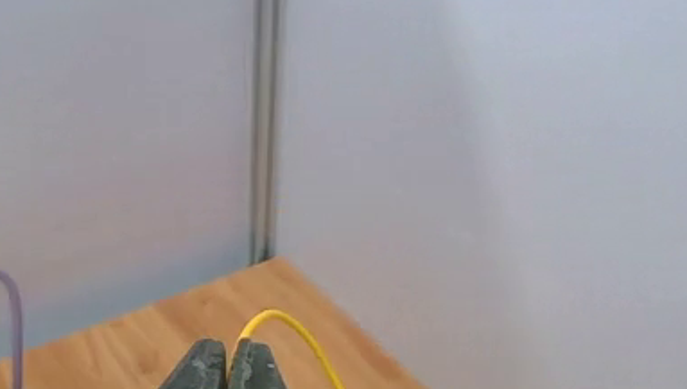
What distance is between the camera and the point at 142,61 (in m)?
0.92

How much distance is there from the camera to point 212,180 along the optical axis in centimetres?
106.5

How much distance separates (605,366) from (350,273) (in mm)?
378

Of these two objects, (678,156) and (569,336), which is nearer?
(678,156)

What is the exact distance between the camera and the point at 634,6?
63.0cm

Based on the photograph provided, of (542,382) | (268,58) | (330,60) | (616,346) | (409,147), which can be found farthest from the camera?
(268,58)

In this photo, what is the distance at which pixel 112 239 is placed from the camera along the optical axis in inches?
39.46

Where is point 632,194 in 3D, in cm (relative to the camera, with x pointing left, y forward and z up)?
(-23.6, 66.9, -0.2)

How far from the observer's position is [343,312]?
1.07 metres

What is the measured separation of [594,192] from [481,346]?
9.62 inches

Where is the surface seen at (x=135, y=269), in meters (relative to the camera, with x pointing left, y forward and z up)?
(0.292, 1.049, -0.105)

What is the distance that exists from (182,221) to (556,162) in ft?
1.78

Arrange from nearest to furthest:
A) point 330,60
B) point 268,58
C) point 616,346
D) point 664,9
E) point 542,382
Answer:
point 664,9 → point 616,346 → point 542,382 → point 330,60 → point 268,58

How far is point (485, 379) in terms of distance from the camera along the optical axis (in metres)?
0.87

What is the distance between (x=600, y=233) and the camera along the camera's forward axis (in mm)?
702

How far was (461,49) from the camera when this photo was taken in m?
0.78

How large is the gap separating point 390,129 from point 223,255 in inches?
14.99

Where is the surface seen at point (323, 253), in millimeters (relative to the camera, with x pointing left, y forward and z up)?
(30, 1067, -83)

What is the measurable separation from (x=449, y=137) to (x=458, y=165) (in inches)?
1.21

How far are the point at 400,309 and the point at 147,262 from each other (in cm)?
36.2

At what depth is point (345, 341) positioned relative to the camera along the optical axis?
1016mm

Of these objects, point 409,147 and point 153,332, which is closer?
point 409,147

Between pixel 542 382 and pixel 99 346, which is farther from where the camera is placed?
pixel 99 346
